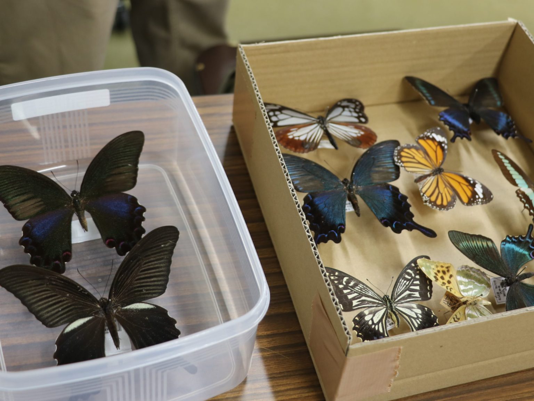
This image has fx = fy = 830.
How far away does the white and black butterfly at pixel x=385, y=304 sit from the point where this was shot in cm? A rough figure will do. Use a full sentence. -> The photo places the white and black butterfly at pixel x=385, y=304 at a depth of 58 cm.
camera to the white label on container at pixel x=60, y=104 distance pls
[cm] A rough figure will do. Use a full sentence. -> The photo places the white label on container at pixel x=60, y=104 at a depth of 63 cm.
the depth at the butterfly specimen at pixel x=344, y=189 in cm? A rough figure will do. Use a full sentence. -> The depth of the butterfly specimen at pixel x=344, y=189 is 64 cm.
